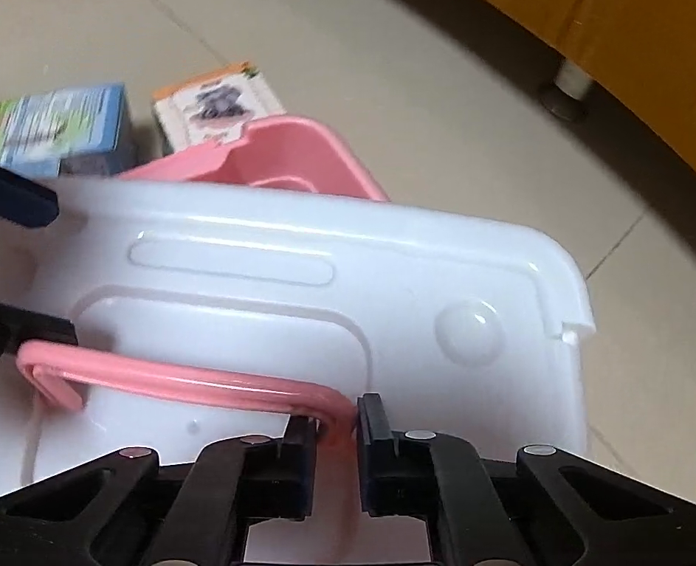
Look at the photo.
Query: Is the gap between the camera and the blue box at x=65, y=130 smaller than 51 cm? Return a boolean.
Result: True
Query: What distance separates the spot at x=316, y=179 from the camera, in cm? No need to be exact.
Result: 27 cm
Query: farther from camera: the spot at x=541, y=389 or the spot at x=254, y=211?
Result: The spot at x=254, y=211
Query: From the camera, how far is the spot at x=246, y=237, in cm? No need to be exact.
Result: 19 cm
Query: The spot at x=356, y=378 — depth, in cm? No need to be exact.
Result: 17 cm
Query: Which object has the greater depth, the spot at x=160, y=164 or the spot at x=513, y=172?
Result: The spot at x=513, y=172
